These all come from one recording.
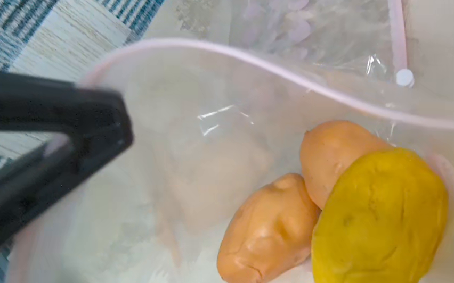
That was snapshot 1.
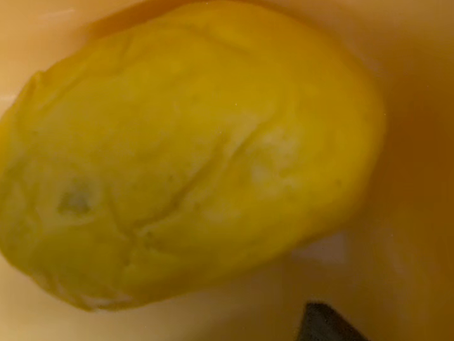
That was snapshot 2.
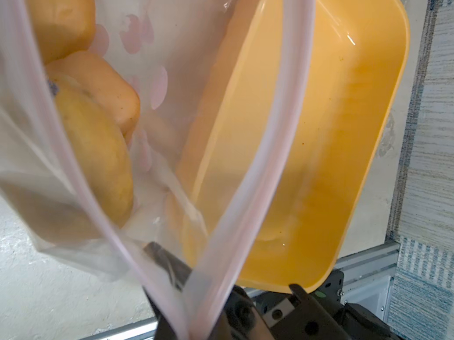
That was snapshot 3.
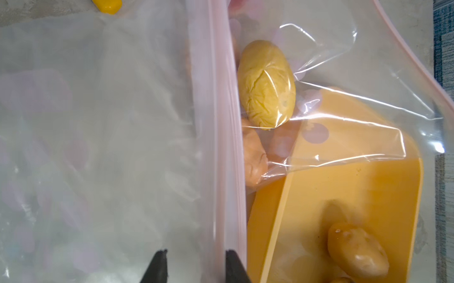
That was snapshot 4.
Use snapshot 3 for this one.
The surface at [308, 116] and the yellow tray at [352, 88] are 78 millimeters apart.
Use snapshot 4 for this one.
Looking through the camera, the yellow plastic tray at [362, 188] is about 422 millimeters away.
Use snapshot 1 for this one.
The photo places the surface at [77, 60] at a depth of 639 millimeters.
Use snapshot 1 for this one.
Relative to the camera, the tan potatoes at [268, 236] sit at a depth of 252 millimeters.
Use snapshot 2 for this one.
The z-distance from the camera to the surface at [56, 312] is 138 millimeters.
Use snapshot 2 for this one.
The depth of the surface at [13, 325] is 139 millimeters.
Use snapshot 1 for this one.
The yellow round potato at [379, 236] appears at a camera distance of 160 millimeters.
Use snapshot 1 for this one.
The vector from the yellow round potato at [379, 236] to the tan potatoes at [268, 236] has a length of 103 millimeters.
